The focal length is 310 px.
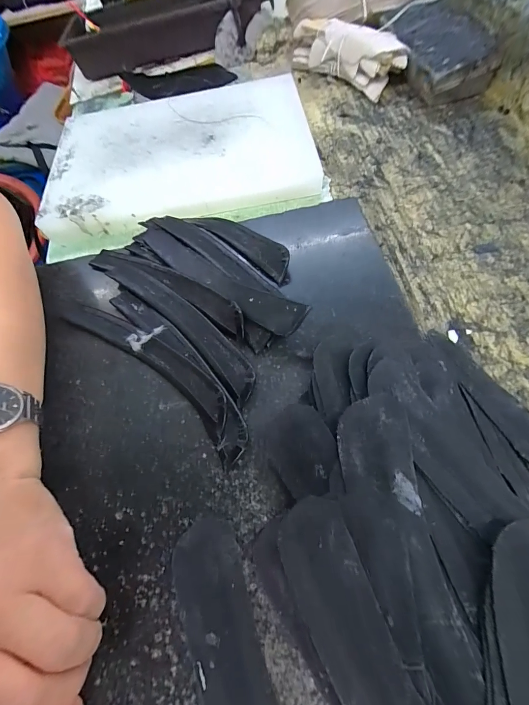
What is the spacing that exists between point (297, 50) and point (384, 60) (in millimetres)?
153

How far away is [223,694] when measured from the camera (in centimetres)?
14.3

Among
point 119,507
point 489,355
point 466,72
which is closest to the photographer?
point 119,507

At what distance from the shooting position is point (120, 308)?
0.801 ft

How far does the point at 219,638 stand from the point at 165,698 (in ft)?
0.111

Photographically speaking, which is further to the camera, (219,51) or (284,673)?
(219,51)

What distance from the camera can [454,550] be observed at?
0.141m

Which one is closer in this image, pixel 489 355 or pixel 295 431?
pixel 295 431

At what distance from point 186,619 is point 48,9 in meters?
1.894

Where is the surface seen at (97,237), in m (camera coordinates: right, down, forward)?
(-0.180, -0.124, 0.332)

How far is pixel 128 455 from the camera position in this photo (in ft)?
0.641

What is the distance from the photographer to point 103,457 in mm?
196

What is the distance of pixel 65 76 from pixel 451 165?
193.2 cm

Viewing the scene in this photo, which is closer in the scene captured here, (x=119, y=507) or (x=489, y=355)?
(x=119, y=507)

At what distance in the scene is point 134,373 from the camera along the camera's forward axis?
0.222 metres

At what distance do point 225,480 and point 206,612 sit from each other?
6.2cm

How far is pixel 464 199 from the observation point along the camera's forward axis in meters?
0.296

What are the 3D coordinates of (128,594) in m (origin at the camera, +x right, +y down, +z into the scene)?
(-0.073, 0.129, 0.164)

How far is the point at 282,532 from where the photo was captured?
0.503 ft

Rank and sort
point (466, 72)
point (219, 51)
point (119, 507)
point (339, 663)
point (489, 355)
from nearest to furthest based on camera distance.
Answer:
point (339, 663) → point (119, 507) → point (489, 355) → point (466, 72) → point (219, 51)

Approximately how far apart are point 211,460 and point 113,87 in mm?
607

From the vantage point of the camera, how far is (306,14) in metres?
0.432

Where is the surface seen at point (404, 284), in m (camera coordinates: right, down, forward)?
(0.120, -0.058, 0.262)
